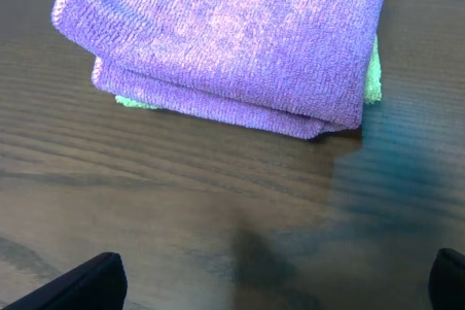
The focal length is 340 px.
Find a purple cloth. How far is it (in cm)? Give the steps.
Location: (230, 43)
Endpoints: (87, 50), (371, 50)
Apparent size = 371 - 87 = 284 px
Real size ≈ 13.6 cm
Depth = focal length * real size / apparent size = 340 * 13.6 / 284 = 16.3 cm
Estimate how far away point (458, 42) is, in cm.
23.0
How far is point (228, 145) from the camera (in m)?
0.209
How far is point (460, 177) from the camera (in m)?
0.185
